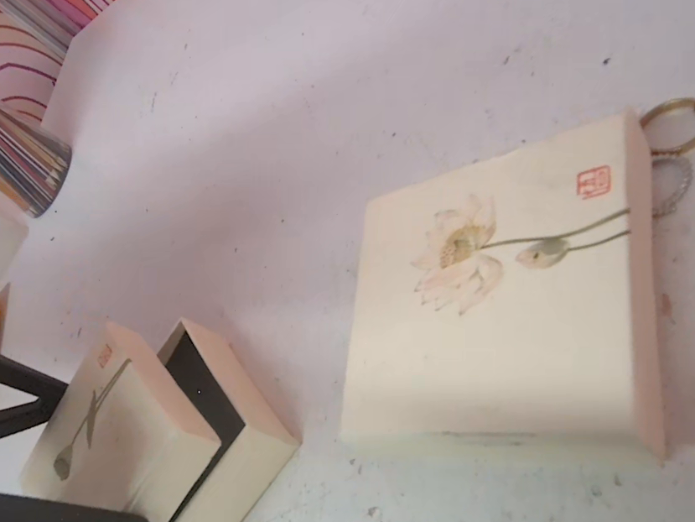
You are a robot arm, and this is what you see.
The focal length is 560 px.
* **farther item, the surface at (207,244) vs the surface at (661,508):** The surface at (207,244).
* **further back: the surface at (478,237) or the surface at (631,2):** The surface at (631,2).
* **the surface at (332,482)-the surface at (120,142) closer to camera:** The surface at (332,482).
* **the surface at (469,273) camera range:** 19.4 cm.
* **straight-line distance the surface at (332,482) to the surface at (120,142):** 40.7 cm.
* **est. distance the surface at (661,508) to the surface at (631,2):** 18.1 cm.
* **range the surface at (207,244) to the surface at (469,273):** 21.2 cm.
